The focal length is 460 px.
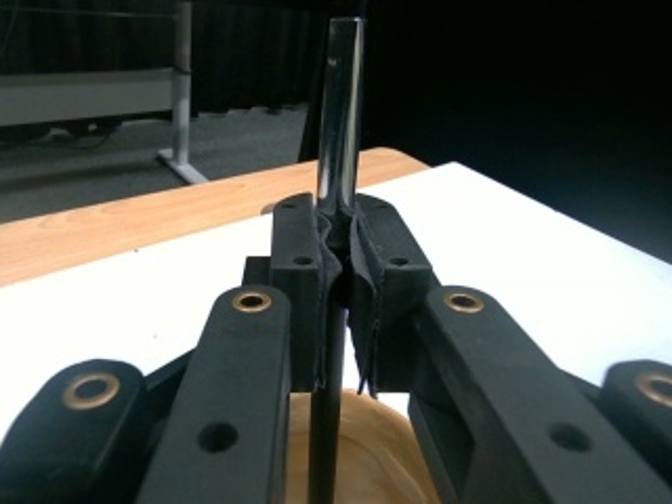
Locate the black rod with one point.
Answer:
[341,127]

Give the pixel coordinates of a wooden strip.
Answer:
(11, 253)

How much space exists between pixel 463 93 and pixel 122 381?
0.961 m

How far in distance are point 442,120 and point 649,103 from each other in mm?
373

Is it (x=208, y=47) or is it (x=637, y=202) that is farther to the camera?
(x=208, y=47)

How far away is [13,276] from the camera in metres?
0.273

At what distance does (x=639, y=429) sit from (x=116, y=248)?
1.077ft

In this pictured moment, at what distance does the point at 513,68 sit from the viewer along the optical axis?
0.826 m

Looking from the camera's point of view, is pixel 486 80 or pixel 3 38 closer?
pixel 486 80

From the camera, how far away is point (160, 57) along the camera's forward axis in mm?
1728

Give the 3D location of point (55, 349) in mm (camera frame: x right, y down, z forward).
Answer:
(-143, 50, 220)

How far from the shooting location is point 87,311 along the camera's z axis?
245 millimetres

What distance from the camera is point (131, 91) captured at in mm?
1520

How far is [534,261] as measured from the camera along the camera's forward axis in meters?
0.403

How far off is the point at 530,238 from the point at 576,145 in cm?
41.9

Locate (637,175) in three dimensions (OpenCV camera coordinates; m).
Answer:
(0.442, -0.113, 0.706)

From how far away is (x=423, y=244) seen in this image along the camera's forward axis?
385 millimetres

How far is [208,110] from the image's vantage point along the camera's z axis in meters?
2.202

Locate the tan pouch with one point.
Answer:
[383,446]
